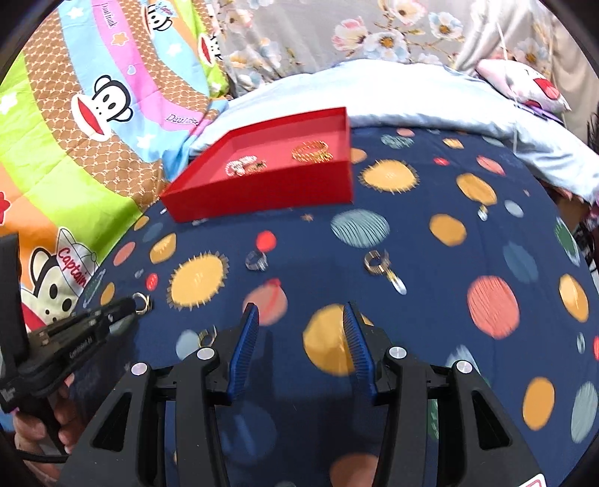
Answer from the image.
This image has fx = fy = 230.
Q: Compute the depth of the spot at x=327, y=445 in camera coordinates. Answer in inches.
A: It's 3.7 inches away.
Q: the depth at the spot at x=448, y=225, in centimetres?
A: Close to 17.8 centimetres.
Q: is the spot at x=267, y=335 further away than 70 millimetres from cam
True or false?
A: True
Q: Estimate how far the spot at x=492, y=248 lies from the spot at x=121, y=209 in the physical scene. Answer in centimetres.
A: About 54.7 centimetres apart.
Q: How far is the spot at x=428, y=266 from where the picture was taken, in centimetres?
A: Its depth is about 15.7 centimetres.
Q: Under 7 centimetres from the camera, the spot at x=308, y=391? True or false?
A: False
